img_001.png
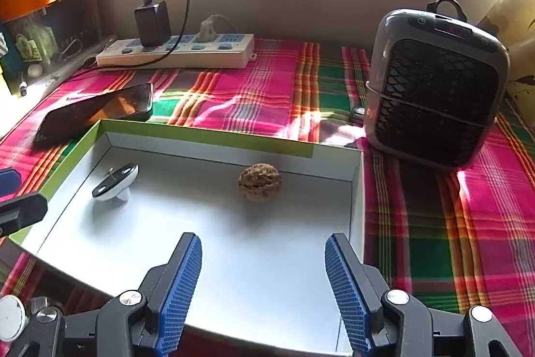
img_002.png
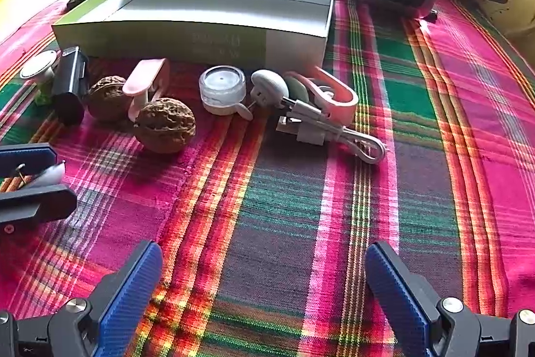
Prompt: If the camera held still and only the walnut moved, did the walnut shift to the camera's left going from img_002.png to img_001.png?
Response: No

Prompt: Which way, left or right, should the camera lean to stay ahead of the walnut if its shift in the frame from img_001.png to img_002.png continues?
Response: Left

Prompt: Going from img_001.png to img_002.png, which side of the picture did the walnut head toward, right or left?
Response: Left

